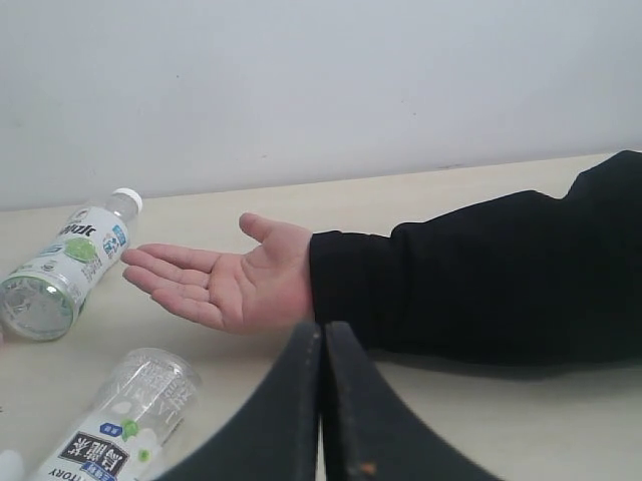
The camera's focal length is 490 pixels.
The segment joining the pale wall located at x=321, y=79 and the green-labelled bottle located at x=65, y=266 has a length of thirty-seven centimetres.
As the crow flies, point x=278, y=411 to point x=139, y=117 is sixty-four centimetres.
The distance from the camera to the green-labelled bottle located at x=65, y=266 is forty-one centimetres.
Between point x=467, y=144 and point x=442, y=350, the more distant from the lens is point x=467, y=144.
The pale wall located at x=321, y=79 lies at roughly sixty-two centimetres from the camera.
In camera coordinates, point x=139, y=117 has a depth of sixty-five centimetres.
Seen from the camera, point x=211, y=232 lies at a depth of fifty-eight centimetres.
